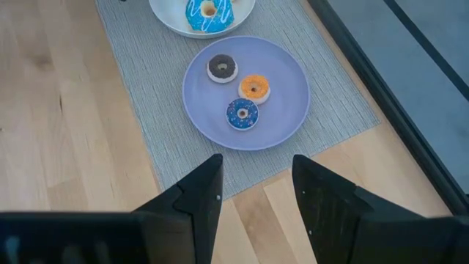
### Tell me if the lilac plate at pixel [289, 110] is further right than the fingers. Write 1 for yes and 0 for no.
1

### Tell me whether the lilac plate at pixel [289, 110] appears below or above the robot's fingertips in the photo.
above

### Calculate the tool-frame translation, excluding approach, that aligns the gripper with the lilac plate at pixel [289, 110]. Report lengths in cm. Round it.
right: 8, down: 5

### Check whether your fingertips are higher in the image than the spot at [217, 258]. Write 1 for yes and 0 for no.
1

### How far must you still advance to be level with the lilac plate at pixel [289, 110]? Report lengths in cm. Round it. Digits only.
28

